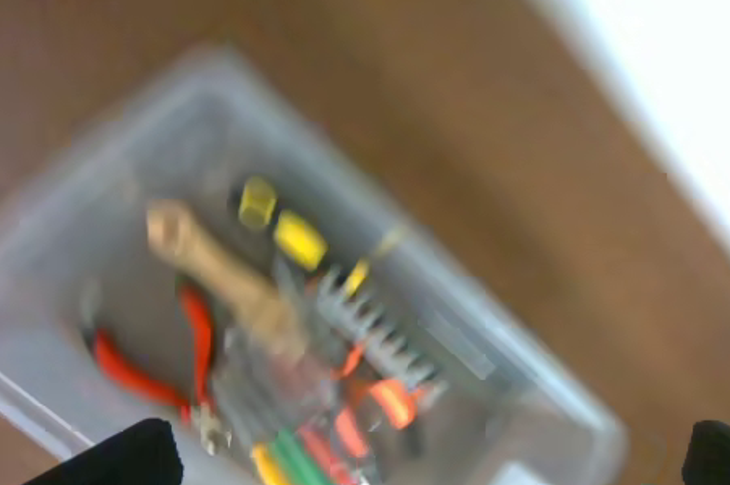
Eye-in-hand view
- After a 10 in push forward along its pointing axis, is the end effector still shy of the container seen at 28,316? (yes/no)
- No.
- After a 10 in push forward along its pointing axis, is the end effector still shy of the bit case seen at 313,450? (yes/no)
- No.
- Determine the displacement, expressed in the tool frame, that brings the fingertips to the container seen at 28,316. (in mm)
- Using the gripper's own axes, the move from the fingertips to the container seen at 28,316 is 242 mm left, 92 mm down and 196 mm forward.
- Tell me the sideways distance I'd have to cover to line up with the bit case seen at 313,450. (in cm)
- The TCP must translate sideways to align with the bit case seen at 313,450, by 7.9 cm left.
